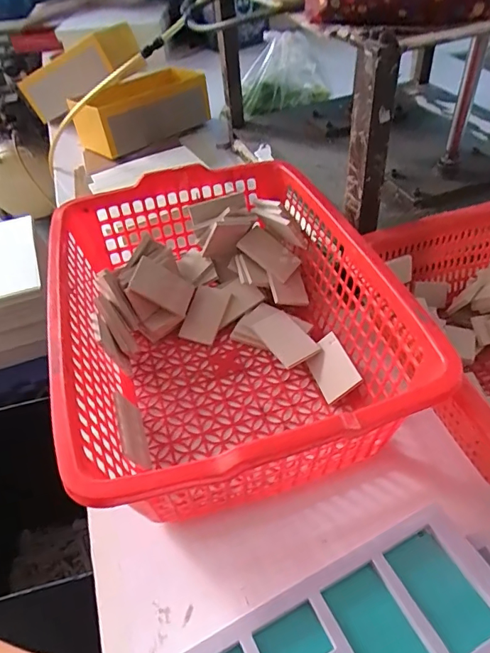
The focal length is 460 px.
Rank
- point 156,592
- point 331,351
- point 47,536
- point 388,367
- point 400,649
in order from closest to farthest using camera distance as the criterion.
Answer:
point 400,649 < point 156,592 < point 388,367 < point 331,351 < point 47,536

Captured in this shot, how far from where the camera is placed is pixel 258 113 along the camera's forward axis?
1034 millimetres

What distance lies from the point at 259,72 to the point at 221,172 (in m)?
0.42

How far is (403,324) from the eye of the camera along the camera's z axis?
0.47 meters

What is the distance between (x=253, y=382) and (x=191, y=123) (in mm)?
789

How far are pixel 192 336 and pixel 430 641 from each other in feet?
1.47

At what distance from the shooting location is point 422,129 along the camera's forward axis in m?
0.96

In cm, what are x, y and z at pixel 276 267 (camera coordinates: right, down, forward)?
(4.6, -8.7, 67.0)

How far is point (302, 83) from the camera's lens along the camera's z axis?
1.00m

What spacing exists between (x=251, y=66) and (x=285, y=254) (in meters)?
0.51

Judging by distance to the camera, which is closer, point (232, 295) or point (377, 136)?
point (377, 136)

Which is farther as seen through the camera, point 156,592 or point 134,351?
point 134,351

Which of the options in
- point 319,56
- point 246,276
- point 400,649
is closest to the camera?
point 400,649

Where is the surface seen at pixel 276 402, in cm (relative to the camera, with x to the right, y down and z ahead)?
(4.1, 9.8, 58.7)

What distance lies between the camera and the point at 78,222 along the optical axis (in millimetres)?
657

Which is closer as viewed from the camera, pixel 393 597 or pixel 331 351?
pixel 393 597

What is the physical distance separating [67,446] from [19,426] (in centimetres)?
61.7

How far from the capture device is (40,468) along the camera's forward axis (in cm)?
96.8

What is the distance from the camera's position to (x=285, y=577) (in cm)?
44.6

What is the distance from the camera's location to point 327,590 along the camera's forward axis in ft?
1.30

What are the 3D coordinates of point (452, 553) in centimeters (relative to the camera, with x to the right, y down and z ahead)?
(18.5, 20.3, 40.8)

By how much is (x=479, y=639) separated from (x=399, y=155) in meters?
0.80

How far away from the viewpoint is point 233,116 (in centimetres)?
98.1
